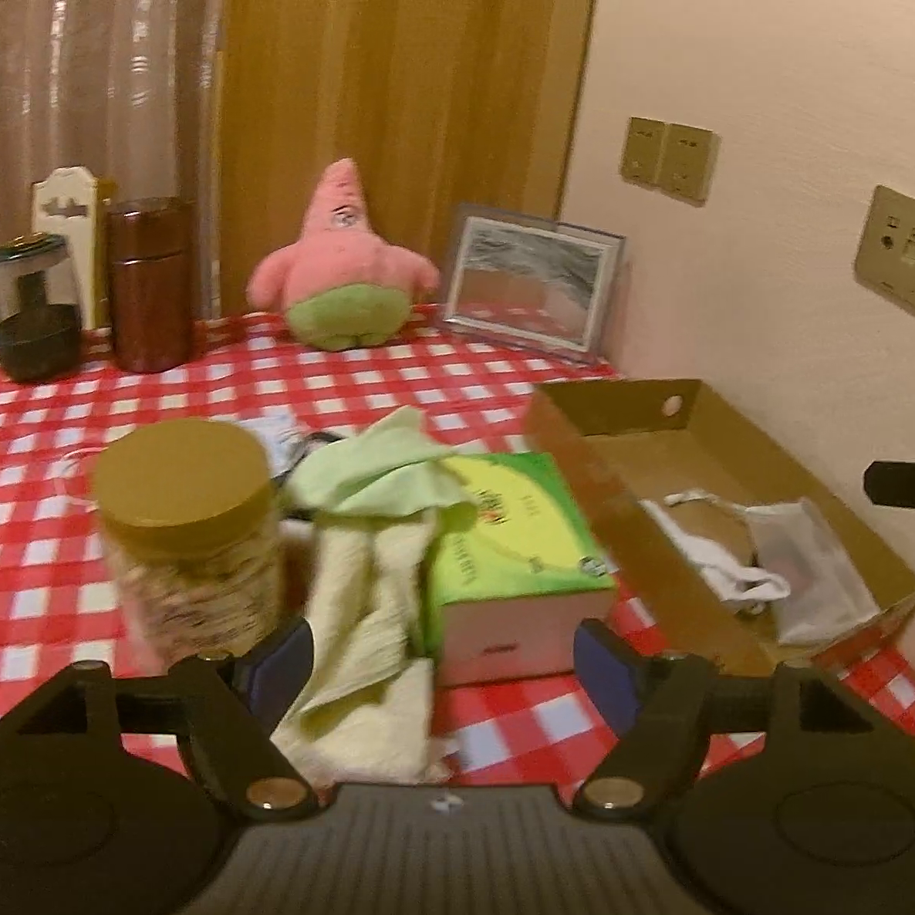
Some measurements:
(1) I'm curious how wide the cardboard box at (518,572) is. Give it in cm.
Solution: 9.6
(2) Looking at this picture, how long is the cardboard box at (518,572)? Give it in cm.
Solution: 14.2
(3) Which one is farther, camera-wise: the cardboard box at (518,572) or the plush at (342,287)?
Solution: plush
